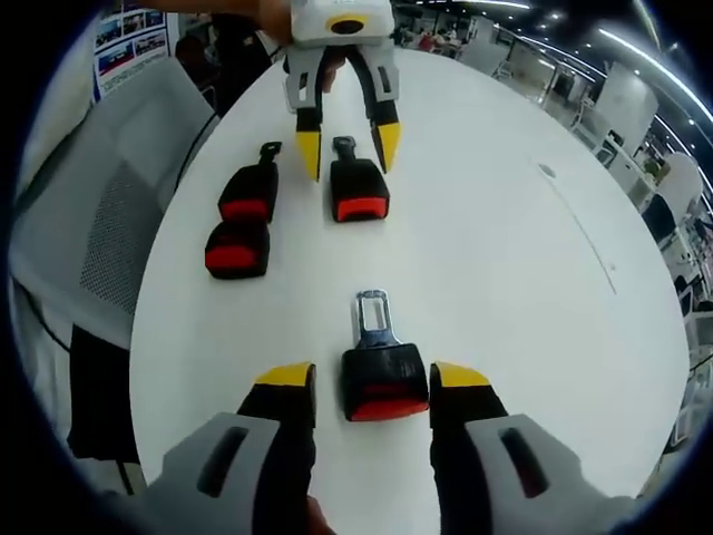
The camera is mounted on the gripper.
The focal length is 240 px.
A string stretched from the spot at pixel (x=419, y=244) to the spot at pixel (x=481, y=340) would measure 102 mm.
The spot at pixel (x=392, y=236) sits 215 mm from the camera.
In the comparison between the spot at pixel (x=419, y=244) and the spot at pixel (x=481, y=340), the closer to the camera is the spot at pixel (x=481, y=340).
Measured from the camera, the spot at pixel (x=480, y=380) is 82 mm away.
